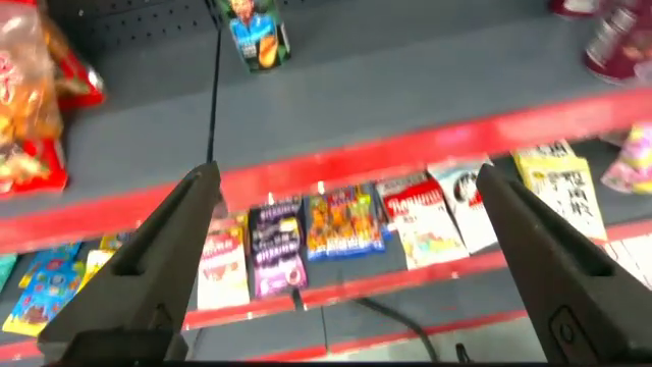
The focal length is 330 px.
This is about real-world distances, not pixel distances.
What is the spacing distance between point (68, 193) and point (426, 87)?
0.41 meters

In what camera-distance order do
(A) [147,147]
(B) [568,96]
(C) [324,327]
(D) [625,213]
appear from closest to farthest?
(B) [568,96] < (A) [147,147] < (D) [625,213] < (C) [324,327]

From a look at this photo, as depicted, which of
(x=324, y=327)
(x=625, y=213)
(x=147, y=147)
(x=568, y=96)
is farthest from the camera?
(x=324, y=327)

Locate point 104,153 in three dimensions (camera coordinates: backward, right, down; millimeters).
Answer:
(-401, -266, -46)

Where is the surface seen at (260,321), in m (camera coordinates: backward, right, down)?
(-1.041, -0.201, 0.404)

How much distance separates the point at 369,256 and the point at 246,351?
566 millimetres

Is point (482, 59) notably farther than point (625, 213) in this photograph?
No

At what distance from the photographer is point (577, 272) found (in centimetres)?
8.1

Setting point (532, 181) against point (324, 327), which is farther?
point (324, 327)

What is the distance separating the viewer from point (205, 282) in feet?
2.35

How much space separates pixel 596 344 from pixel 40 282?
1.01m

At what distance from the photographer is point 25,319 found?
0.73 m

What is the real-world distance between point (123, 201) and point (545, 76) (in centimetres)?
46.6

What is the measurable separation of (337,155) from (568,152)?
67.2 cm

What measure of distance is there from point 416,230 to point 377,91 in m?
0.39

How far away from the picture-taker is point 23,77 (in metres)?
0.37

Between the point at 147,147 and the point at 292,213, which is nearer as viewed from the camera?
the point at 147,147

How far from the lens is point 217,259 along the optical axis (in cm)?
72.4

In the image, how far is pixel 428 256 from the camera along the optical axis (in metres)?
0.68

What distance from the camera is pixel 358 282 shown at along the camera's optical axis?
2.245ft

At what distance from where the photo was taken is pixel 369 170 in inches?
13.62

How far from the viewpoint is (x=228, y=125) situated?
388mm

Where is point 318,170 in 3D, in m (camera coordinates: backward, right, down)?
(-0.344, -0.007, -0.021)
